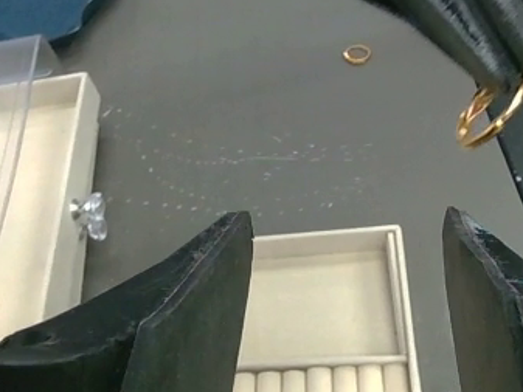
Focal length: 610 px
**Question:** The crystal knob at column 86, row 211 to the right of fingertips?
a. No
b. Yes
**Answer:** a

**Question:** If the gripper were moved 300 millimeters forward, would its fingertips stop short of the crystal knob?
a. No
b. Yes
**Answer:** a

